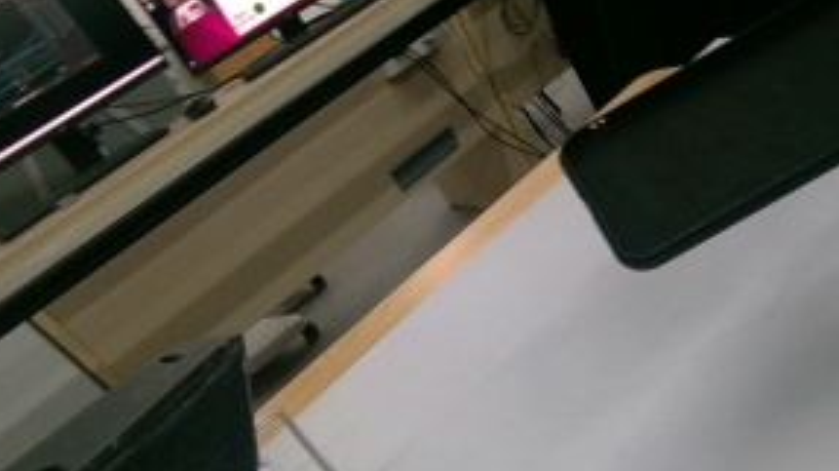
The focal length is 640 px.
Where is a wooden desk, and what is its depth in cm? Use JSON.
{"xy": [223, 247], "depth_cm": 142.5}
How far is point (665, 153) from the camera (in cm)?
26.0
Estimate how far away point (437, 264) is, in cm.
61.0
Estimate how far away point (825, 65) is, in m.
0.25
